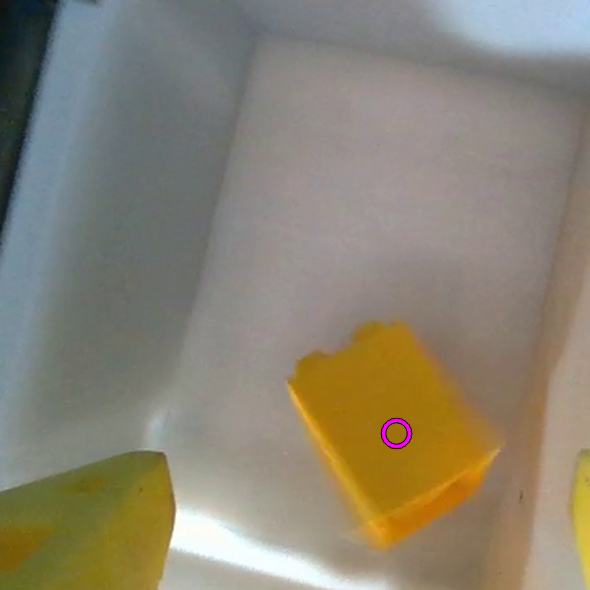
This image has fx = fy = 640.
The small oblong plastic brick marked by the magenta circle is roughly 0.034m across.
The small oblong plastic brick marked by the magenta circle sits 0.143m from the camera.
